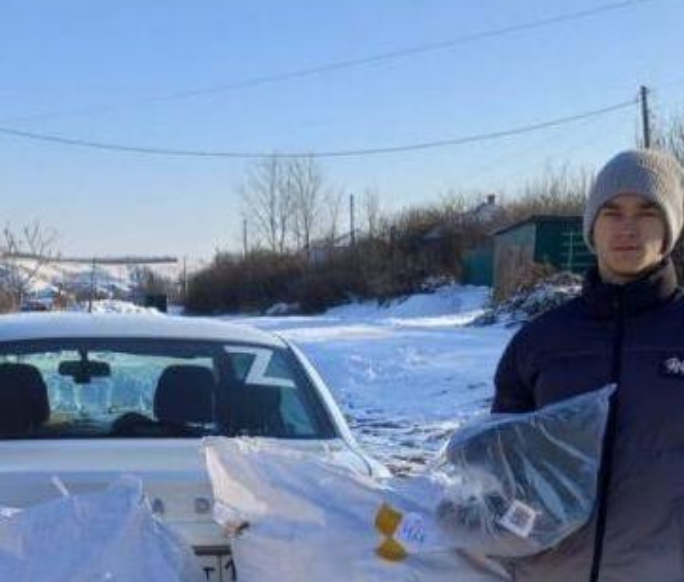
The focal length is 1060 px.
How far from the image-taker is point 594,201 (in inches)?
101

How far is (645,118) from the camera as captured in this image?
34.1m

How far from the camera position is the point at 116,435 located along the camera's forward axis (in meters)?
3.64

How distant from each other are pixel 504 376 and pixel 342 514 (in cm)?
56

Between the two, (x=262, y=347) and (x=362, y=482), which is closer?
(x=362, y=482)

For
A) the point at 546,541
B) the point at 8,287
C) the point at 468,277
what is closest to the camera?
the point at 546,541

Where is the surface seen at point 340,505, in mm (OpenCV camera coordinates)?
(-4, 500, 2453)

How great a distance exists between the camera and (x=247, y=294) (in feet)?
176

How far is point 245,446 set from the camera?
260 centimetres

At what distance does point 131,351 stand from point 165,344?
0.47ft

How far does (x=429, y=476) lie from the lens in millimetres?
2537

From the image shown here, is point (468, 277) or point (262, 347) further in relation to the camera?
point (468, 277)

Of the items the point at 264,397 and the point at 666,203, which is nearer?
the point at 666,203

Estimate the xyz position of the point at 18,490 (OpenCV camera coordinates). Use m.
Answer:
(-0.95, 0.58, 2.97)

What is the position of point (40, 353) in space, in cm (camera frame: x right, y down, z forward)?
(-120, 25, 410)

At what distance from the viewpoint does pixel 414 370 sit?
52.9 ft

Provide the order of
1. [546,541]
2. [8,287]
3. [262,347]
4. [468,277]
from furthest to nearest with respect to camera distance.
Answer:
[8,287] > [468,277] > [262,347] > [546,541]

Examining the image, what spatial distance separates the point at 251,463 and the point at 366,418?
10040mm

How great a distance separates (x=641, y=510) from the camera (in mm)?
2388

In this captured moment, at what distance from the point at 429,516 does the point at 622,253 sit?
0.74 meters

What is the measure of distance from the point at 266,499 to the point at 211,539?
65cm

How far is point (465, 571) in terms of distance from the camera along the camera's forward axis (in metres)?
2.45

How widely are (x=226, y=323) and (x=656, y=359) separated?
9.08 feet
